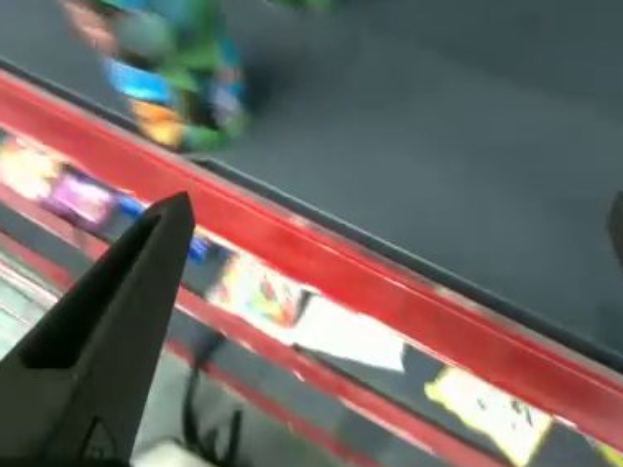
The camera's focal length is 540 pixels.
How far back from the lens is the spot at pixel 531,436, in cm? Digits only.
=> 58.7
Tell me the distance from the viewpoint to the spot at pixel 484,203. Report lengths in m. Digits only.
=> 0.274
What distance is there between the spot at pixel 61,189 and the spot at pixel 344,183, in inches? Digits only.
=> 25.5
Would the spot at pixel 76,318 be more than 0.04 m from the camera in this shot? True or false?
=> true
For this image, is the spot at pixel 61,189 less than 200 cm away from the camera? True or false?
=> true
